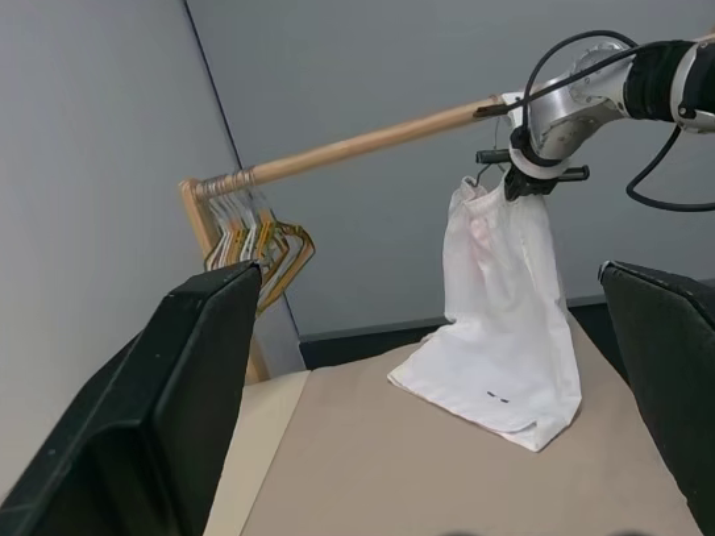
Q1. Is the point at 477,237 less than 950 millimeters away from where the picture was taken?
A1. yes

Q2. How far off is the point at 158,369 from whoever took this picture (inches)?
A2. 2.6

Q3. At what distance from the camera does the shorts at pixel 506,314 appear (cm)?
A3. 66.0

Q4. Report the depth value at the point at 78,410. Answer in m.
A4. 0.066

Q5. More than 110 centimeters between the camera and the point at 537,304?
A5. no

